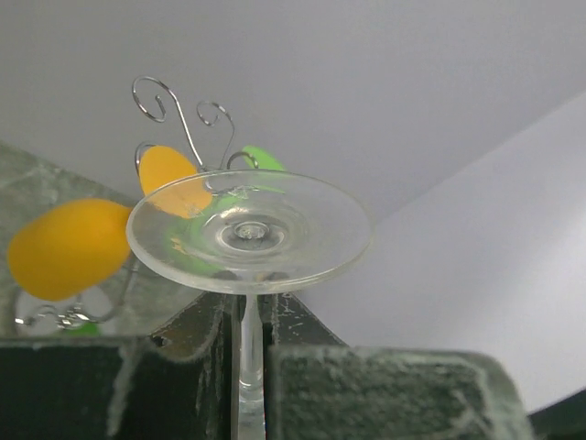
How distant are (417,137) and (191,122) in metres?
0.480

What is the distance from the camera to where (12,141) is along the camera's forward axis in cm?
61.4

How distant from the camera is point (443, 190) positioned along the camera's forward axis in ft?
3.275

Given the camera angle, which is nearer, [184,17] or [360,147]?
[184,17]

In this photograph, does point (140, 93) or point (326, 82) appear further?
point (326, 82)

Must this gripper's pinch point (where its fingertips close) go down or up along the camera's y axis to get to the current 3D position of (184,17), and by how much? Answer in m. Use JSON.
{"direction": "up", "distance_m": 0.306}

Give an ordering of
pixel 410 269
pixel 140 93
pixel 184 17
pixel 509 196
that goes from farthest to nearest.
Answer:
pixel 410 269, pixel 509 196, pixel 140 93, pixel 184 17

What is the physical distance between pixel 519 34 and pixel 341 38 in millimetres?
344

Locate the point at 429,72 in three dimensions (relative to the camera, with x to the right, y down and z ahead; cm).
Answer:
(25.2, -27.2, 74.1)

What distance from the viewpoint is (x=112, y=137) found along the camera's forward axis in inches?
26.27

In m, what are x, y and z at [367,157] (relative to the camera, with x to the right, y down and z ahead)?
(0.161, -0.136, 0.871)

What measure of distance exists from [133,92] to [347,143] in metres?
0.423

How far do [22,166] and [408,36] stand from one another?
0.670 metres

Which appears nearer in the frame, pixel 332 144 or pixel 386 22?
pixel 386 22

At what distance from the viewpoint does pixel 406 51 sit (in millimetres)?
694

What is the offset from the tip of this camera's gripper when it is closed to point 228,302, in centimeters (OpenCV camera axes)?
(-0.3, 0.3, -4.9)

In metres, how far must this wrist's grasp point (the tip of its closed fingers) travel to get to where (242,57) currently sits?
0.552

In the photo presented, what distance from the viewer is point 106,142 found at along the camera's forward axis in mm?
670

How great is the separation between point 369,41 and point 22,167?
1.970 feet

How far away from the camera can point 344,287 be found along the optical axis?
107.2cm

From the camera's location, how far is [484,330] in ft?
2.720

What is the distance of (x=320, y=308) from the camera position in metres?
1.097

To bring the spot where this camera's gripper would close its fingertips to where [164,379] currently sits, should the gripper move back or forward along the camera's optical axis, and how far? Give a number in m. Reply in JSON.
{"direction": "back", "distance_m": 0.108}

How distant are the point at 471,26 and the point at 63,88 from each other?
0.675m

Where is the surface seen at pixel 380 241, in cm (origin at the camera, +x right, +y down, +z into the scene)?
(22.9, 5.7, 105.5)

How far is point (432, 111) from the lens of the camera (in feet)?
2.685

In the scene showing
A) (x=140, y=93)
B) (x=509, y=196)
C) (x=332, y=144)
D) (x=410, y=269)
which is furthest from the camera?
(x=410, y=269)
